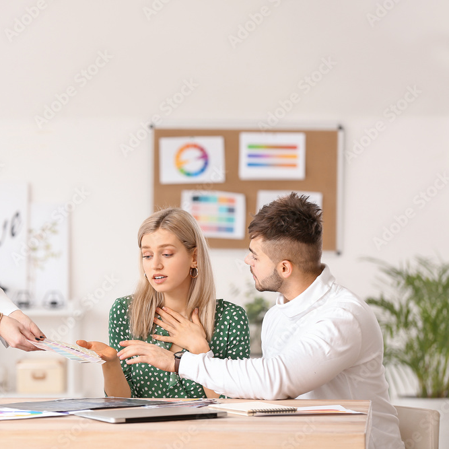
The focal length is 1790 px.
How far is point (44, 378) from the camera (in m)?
7.85
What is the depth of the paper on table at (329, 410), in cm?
417.8
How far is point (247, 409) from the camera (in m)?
4.15
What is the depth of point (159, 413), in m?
3.99
